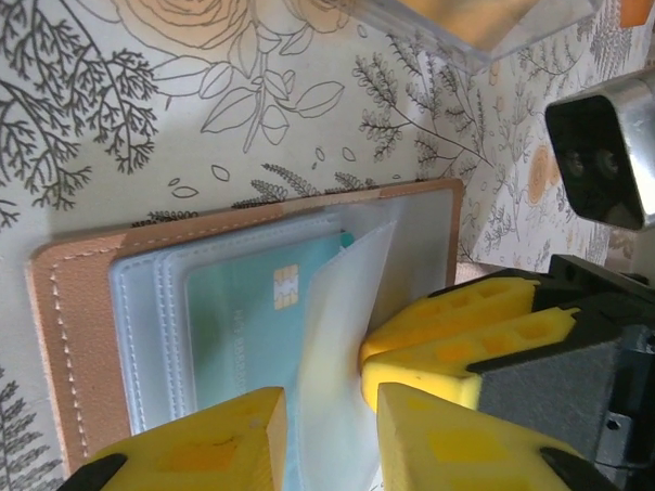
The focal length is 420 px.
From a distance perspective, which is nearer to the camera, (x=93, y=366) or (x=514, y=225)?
(x=93, y=366)

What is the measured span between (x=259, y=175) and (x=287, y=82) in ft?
0.084

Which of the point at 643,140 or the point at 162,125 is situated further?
the point at 643,140

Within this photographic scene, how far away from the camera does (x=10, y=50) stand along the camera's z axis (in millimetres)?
68

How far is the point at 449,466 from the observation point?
6.0 cm

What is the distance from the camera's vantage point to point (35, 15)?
69 millimetres

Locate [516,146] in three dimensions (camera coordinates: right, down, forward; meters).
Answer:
(0.108, -0.057, 0.242)

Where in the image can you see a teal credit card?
(246, 327)

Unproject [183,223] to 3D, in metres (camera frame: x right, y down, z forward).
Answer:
(-0.033, -0.005, 0.095)

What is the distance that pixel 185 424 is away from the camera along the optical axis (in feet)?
0.241

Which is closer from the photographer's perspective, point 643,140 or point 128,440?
point 128,440

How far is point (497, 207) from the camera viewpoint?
23.7 cm

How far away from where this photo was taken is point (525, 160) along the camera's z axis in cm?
25.7

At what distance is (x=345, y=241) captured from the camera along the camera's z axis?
131 millimetres

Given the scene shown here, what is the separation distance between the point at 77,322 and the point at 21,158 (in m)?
0.032

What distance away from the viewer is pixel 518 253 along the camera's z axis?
11.11 inches

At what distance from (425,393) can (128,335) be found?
63mm
